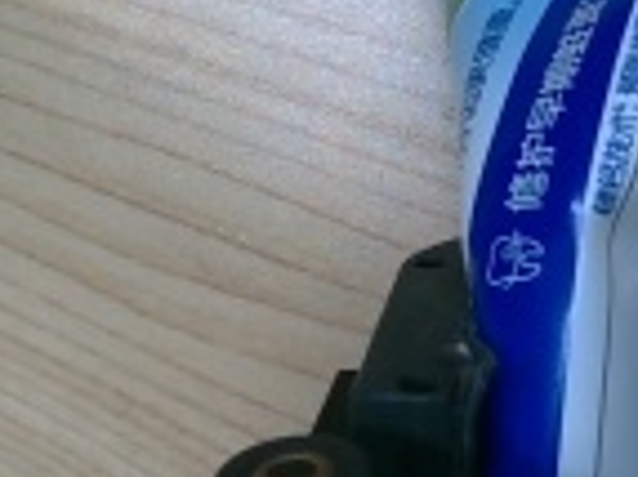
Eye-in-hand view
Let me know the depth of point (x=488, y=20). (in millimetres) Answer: 91 millimetres
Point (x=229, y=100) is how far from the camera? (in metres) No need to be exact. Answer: 0.13 metres
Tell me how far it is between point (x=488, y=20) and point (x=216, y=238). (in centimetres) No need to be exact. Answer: 5 centimetres
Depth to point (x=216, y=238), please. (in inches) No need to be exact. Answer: 5 inches
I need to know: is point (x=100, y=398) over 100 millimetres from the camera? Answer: yes
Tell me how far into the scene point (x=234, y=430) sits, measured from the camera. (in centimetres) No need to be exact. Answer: 12 centimetres
